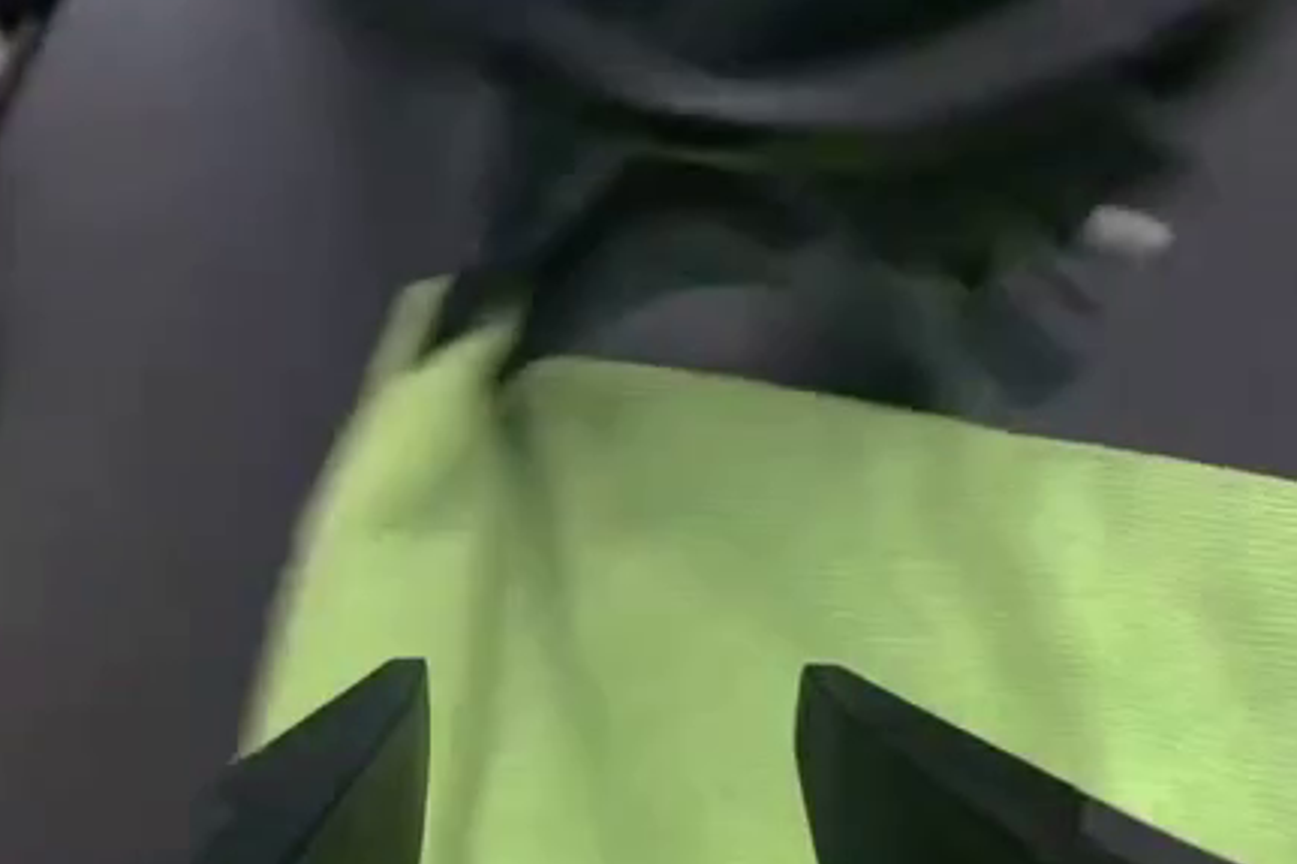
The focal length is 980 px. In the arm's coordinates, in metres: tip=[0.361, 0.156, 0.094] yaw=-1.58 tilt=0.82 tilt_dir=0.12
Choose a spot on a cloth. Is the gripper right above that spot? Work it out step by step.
Cloth: at (624, 537)
Where the gripper would land: (645, 830)
Error right in the picture ≈ -0.003 m
Error up in the picture ≈ 0.065 m
Picture right, in the arm's axes = (cos(yaw), sin(yaw)) = (cos(-1.58), sin(-1.58)) = (-0.009, -1.000)
Picture up, in the arm's axes = (-sin(yaw), cos(yaw)) = (1.000, -0.009)
Move = error right × picture right + error up × picture up = -0.003 × (-0.009, -1.000) + 0.065 × (1.000, -0.009) = (0.065, 0.002) m
New position = tip + move = (0.361, 0.156) + (0.065, 0.002) = (0.426, 0.158) m
Length of the move = √(0.065² + 0.002²) = 0.065 m
Lined up (within 0.02 m)? 0.065 ≥ 0.02, so no
